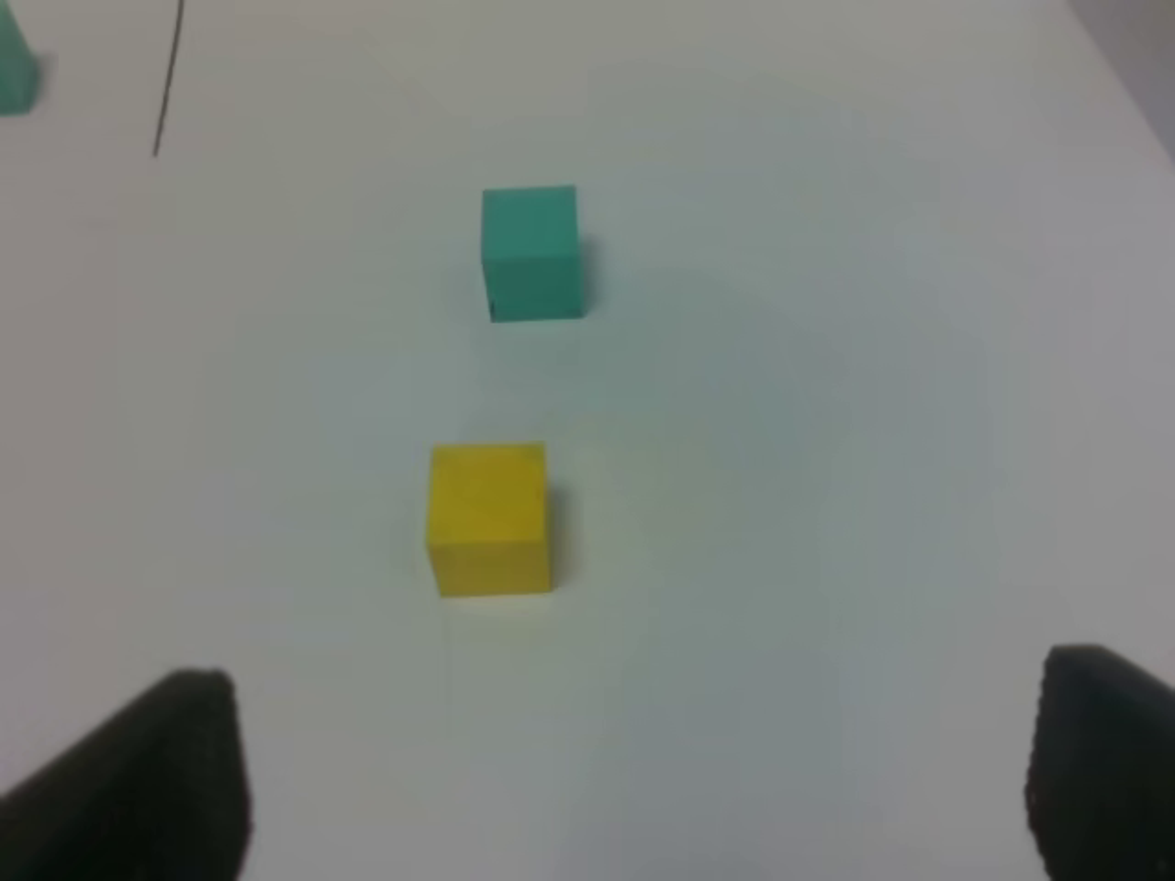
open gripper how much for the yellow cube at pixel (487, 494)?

3.8 centimeters

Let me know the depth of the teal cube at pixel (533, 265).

43.6 centimeters

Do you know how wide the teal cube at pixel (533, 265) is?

3.7 centimeters

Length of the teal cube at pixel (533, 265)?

5.2 centimeters

